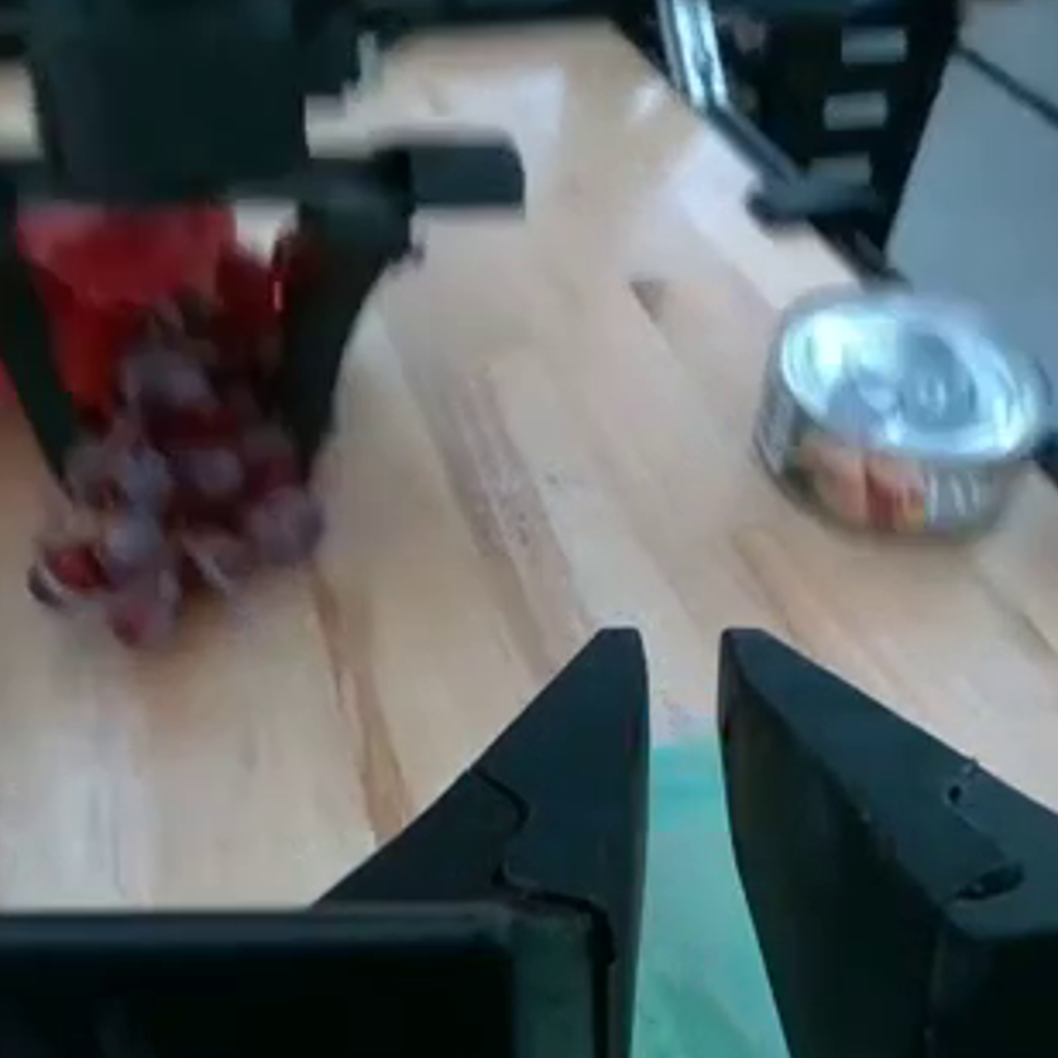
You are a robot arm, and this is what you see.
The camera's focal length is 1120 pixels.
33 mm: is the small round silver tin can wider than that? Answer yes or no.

Yes.

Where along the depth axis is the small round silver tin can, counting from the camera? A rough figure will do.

It's roughly 332 mm from the lens.

